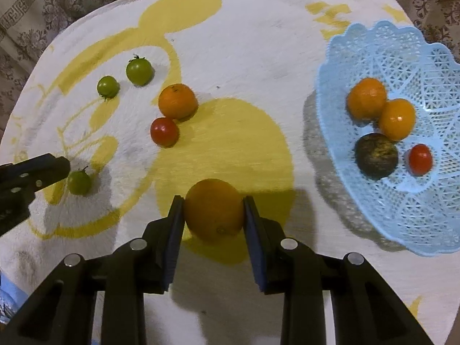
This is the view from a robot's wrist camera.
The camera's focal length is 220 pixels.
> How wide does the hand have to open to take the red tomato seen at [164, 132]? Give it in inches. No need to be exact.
1 inch
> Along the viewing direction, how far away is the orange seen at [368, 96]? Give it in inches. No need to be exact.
6 inches
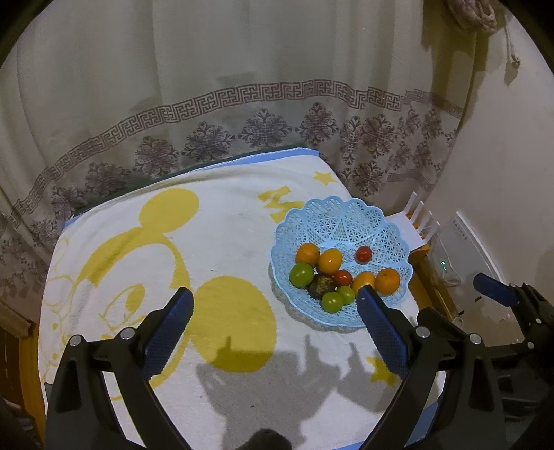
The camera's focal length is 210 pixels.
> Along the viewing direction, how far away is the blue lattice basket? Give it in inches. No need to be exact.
14 inches
